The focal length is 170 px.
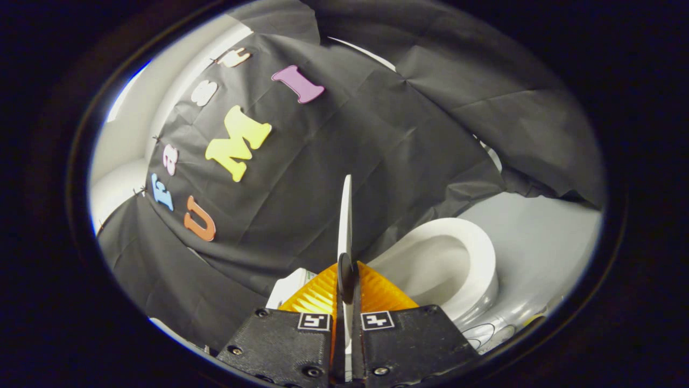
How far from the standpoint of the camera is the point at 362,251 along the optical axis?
1.150 m

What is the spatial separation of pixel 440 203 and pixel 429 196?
0.358ft

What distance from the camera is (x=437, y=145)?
2.725 ft

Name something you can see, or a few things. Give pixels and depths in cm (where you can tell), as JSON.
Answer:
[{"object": "round white ceramic toilet bowl", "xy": [457, 258]}, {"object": "thin white plastic toilet lid", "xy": [344, 215]}, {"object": "black cloth wall", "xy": [377, 134], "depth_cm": 87.3}]

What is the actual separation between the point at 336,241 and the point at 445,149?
92.2cm

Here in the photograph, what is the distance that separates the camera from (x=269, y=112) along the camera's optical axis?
2.464ft

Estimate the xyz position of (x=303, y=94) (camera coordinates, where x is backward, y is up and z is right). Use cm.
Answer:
(-72.9, 60.8, -23.7)

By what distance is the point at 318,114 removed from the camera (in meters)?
0.800

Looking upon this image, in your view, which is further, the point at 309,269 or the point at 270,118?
the point at 309,269

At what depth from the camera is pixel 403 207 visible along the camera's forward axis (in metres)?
1.054

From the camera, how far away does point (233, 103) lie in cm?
68.3

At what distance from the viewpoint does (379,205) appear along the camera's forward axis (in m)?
1.031

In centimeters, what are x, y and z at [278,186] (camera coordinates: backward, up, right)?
(-90.4, 6.3, -39.5)

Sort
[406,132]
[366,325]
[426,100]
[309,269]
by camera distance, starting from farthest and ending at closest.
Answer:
[309,269] → [406,132] → [426,100] → [366,325]

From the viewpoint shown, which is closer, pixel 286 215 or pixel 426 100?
pixel 426 100

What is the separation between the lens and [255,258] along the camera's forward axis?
105.0 centimetres

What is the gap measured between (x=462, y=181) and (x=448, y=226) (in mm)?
684

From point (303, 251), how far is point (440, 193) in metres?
0.996
